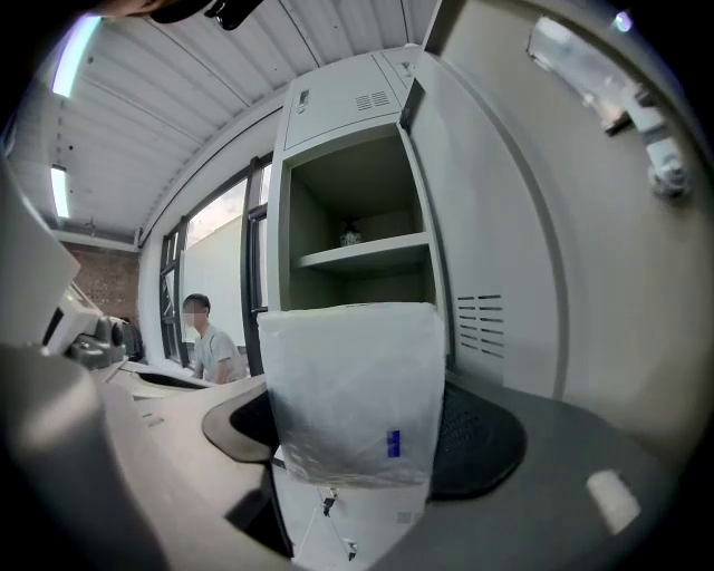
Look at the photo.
> Who is nearer to the camera, the surface at (287, 175) or the pack at (351, 385)? Format: JSON
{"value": "pack at (351, 385)"}
> Who is nearer to the camera, the surface at (434, 236) or the surface at (325, 400)? Format: JSON
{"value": "surface at (325, 400)"}
> Who is nearer to the camera, the surface at (357, 336) or the surface at (393, 281)? Format: JSON
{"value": "surface at (357, 336)"}
> So how far away from us is the surface at (287, 428) in this picture (centimeters)? Format: JSON
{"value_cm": 6.7}
> Are the camera and the surface at (402, 418) separated by more than 10 cm? Format: JSON
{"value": false}
> what's the real distance the surface at (393, 281) to the surface at (357, 336)
In centimeters, please. Format: JSON
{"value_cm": 53.3}
